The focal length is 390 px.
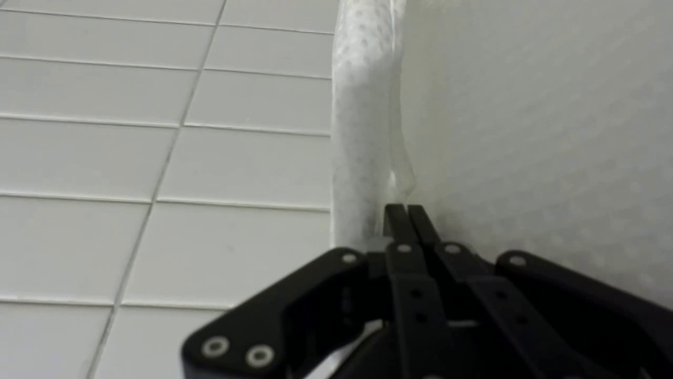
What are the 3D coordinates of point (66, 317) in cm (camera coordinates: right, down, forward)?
(-16.7, 7.9, 23.8)

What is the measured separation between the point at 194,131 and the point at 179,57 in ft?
0.35

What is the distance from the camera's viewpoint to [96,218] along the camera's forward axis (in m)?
0.28

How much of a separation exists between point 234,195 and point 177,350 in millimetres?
113

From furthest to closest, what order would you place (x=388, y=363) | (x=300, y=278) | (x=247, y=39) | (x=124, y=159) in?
1. (x=247, y=39)
2. (x=124, y=159)
3. (x=300, y=278)
4. (x=388, y=363)

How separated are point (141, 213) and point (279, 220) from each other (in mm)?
100

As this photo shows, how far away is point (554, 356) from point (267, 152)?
27.1cm

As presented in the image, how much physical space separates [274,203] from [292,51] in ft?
0.62

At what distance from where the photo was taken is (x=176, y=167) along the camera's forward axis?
1.005ft

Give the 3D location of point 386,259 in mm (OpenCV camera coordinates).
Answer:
(15, 22, 121)

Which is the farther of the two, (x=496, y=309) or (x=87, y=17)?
(x=87, y=17)

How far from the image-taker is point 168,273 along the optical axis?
0.26m

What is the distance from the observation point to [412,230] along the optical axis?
14.1 centimetres

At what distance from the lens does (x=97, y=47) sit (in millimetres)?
389

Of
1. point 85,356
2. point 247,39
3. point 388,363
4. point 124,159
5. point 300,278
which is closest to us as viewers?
point 388,363

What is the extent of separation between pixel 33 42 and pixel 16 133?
0.423 ft

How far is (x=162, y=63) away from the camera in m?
0.38

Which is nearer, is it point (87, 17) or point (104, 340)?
point (104, 340)

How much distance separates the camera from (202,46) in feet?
1.32

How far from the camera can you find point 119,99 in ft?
1.14

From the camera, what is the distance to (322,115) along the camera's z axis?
1.141 ft

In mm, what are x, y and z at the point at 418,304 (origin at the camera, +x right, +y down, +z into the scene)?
(19, 27, 92)

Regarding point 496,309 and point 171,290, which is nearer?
point 496,309
